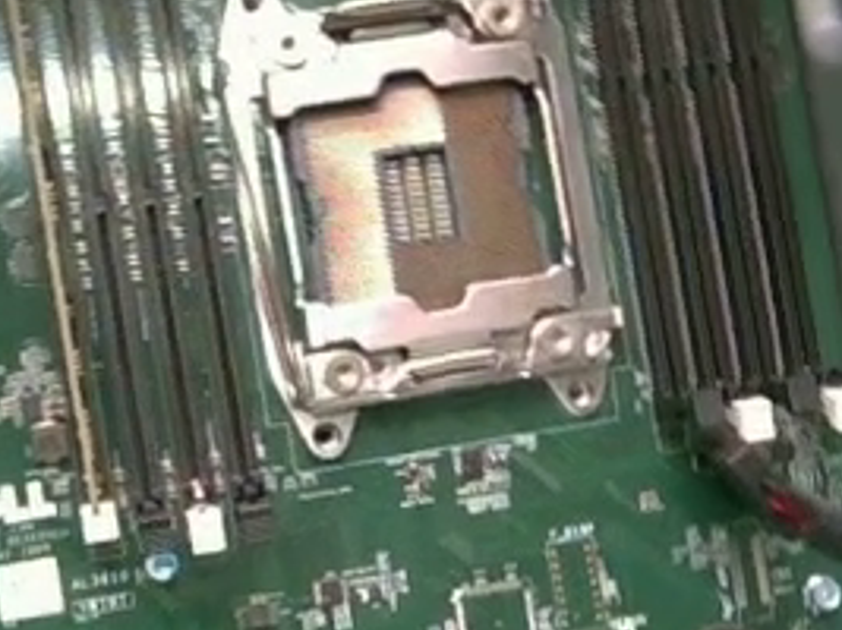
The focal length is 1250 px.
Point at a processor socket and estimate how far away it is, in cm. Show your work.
Pixel: (414, 187)
Edge pixels: (383, 0), (452, 388)
Span in pixels = √((452 − 383)² + (388 − 0)²) = 394 px
Real span ≈ 8.4 cm
Distance = focal length × real span / span in pixels = 1250 × 8.4 / 394 = 26.6 cm
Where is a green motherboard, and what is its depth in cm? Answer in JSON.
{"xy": [140, 351], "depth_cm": 26.0}
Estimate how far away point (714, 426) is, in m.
0.256
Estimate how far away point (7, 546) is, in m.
0.261
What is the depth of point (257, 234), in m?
0.265
